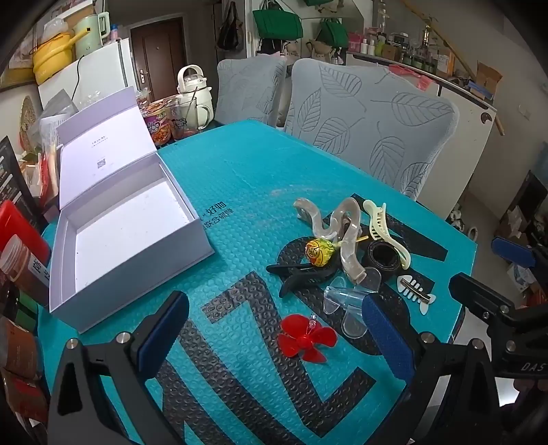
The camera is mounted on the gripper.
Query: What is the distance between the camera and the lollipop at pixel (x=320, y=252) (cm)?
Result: 19.2 centimetres
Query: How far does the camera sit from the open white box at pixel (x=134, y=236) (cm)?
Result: 25.6 centimetres
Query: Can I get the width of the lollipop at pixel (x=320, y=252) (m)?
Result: 0.027 metres
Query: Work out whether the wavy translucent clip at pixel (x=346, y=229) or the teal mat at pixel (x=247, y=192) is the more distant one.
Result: the teal mat
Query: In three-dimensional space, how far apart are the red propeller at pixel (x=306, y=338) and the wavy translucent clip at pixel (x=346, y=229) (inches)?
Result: 4.8 inches
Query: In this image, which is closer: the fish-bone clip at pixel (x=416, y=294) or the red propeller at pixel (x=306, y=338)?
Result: the red propeller
